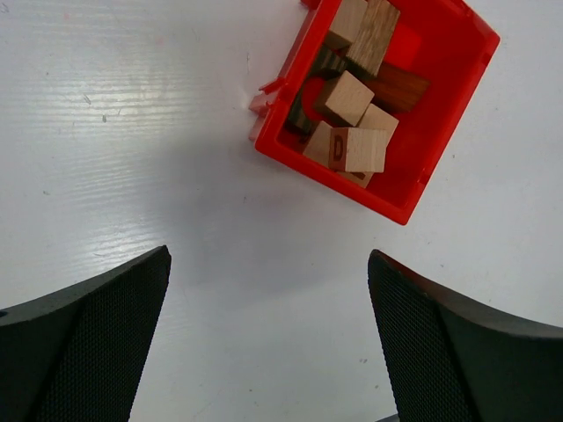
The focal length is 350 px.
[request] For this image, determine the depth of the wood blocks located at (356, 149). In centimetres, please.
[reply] 23.0 centimetres.
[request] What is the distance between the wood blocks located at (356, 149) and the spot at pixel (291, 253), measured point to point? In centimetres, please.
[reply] 11.3 centimetres.
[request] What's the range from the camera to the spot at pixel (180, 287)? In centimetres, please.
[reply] 28.0 centimetres.
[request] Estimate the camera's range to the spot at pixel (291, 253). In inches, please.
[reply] 11.9 inches.
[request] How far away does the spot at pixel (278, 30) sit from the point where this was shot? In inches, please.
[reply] 10.1 inches.
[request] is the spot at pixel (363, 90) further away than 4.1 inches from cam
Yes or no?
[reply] Yes.
